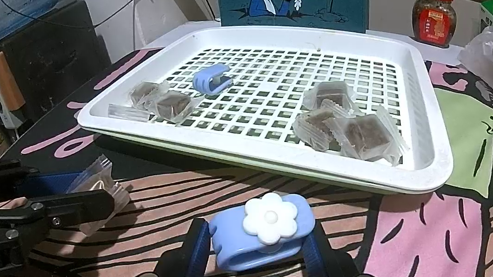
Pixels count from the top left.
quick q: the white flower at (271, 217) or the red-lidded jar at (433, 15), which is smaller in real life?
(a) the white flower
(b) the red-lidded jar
a
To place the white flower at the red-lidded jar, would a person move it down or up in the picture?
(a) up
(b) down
a
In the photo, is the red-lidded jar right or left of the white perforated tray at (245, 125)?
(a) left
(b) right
b
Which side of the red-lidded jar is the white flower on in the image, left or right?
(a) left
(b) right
a
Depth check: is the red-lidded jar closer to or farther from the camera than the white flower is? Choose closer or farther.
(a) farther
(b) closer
a
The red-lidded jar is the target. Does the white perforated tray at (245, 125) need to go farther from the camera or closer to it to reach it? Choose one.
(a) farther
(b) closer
a
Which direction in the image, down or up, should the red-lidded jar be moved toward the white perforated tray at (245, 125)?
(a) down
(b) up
a
